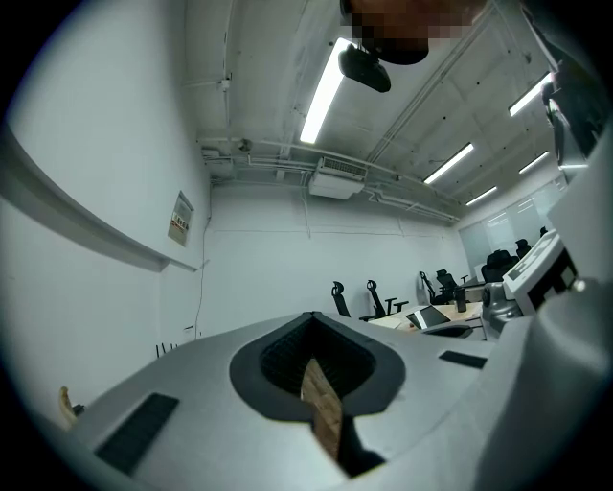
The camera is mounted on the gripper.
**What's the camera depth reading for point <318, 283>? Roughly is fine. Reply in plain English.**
Point <318, 283> sits about 2.2 m away.

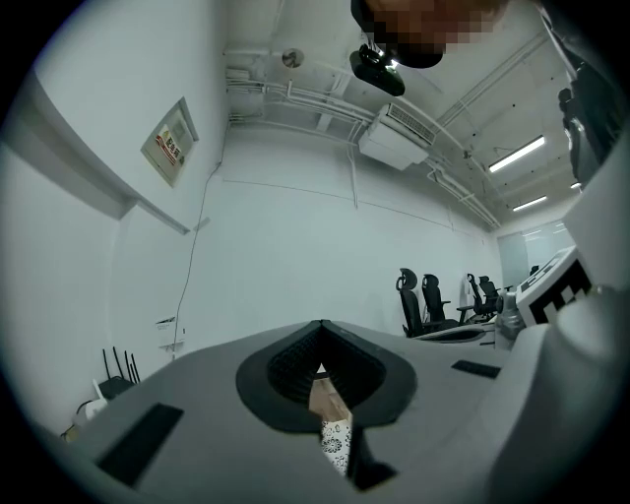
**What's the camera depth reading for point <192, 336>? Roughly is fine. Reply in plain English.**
Point <192, 336> sits about 1.0 m away.

